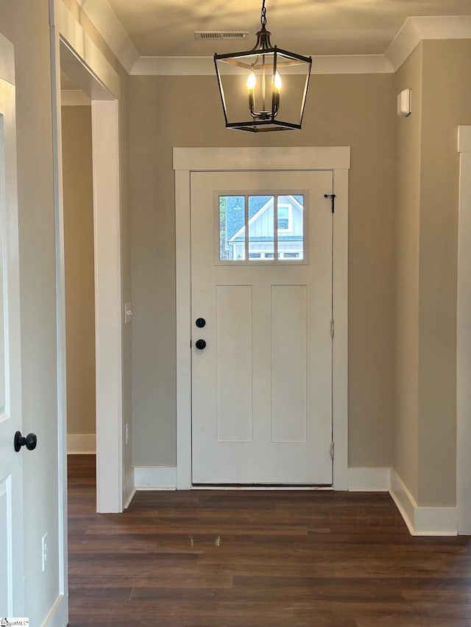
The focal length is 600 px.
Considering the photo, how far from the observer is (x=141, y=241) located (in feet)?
12.6

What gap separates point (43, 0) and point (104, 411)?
85.0 inches

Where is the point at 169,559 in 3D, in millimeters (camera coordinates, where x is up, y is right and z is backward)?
(-1208, -323, -2953)

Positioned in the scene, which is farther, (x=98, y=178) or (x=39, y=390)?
(x=98, y=178)

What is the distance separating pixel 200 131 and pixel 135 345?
4.67 feet

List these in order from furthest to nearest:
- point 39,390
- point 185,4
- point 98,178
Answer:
1. point 98,178
2. point 185,4
3. point 39,390

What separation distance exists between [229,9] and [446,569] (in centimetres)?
291

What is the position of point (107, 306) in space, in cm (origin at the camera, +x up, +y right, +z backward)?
(4, -74, -347)

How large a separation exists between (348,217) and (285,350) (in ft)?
3.07

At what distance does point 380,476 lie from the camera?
386 cm

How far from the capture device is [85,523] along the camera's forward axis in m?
3.38

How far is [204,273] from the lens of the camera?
12.7 ft

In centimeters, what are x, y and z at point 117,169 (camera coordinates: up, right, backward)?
(83, -68, -346)

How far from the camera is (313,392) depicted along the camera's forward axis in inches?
153

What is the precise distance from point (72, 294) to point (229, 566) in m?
2.52

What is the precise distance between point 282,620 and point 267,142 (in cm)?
269

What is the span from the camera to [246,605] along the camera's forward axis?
100 inches

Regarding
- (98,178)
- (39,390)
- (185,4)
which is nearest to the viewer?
(39,390)

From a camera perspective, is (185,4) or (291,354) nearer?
(185,4)

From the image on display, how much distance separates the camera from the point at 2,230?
178 centimetres

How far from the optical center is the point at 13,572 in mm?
1865

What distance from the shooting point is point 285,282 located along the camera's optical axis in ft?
12.6

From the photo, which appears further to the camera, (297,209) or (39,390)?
(297,209)
